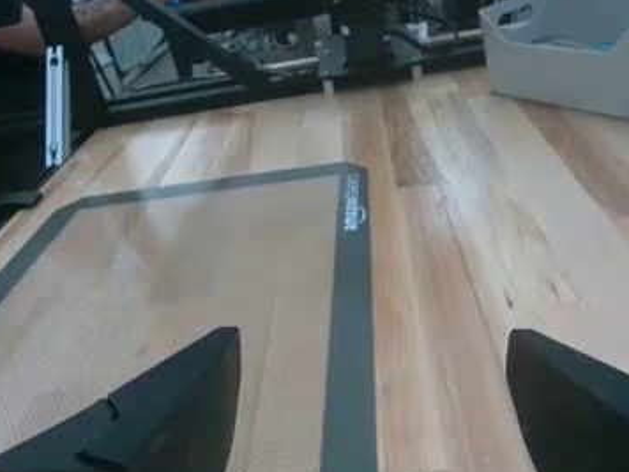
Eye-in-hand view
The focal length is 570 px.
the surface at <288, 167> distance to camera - 0.538 metres.
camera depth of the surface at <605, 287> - 0.319 metres.
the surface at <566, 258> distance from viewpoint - 0.347 metres.
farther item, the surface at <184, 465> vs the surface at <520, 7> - The surface at <520, 7>.
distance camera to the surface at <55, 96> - 0.684 metres.
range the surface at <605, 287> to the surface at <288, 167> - 0.303 metres.
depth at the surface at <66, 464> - 0.057 metres.
